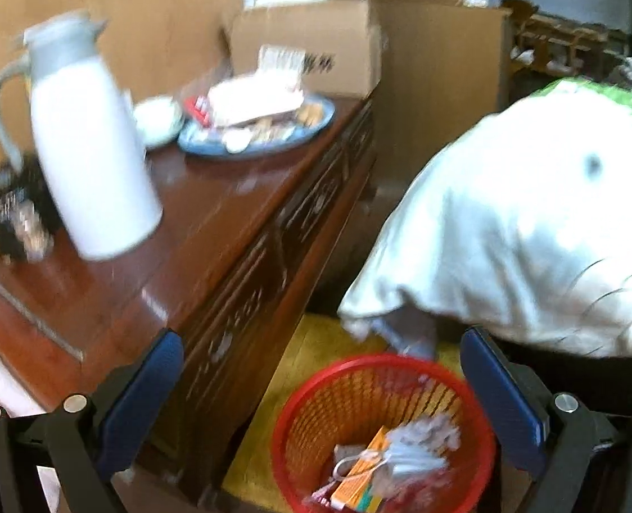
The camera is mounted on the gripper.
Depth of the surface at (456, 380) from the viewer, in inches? 12.9 inches.
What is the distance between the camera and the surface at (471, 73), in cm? 85.2 centimeters.
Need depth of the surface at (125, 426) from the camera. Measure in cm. 7.0 centimeters.
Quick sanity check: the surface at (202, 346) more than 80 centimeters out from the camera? No.
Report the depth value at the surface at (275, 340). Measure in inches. 22.2 inches.
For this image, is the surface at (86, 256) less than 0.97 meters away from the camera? Yes.
